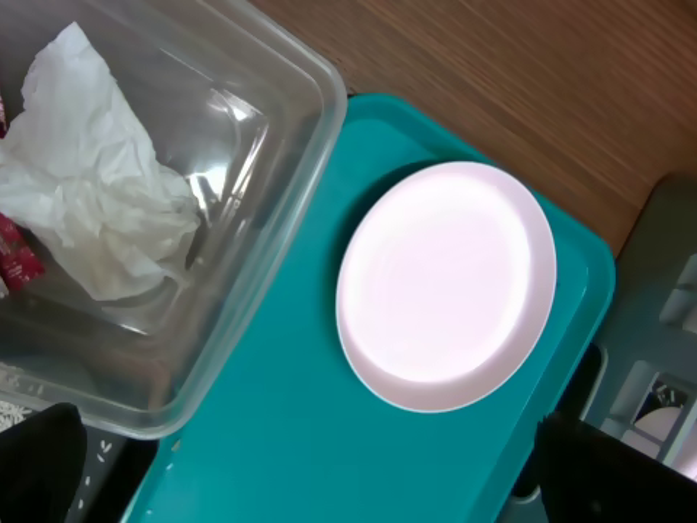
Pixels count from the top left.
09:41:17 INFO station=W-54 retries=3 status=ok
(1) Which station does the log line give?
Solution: The log line gives station W-54.
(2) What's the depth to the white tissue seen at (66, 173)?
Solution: ~0.229 m
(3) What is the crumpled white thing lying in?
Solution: It is lying in a clear container.
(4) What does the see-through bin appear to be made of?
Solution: Clear plastic
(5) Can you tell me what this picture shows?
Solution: A pale oval dish sits on a teal tray, beside a clear bin holding crumpled white tissue and something red, with a grey compartmented item at the right and a brown wood-grain surface behind.
